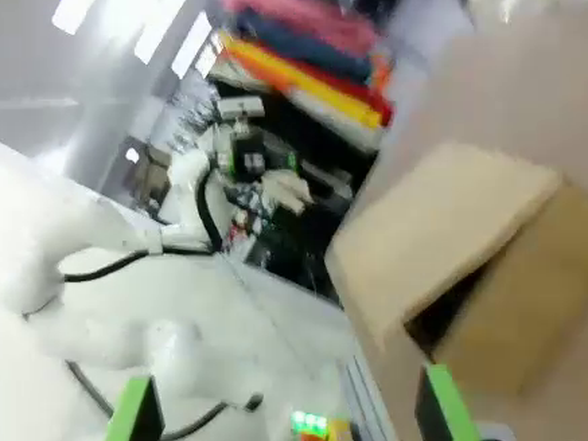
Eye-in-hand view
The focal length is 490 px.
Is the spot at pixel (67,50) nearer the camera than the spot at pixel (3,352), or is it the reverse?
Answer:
the spot at pixel (3,352)
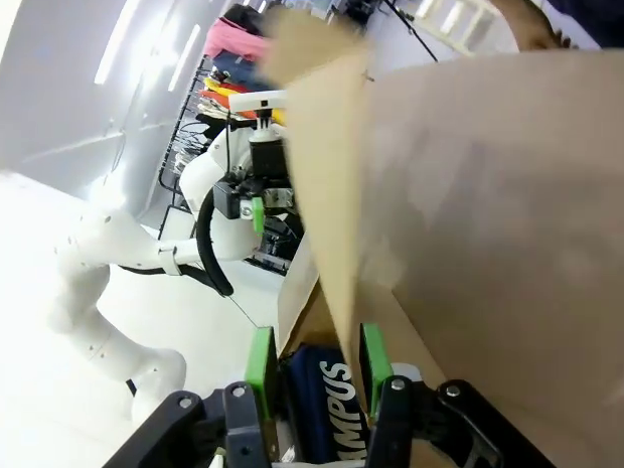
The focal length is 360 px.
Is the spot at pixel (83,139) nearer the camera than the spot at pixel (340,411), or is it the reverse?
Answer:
the spot at pixel (340,411)
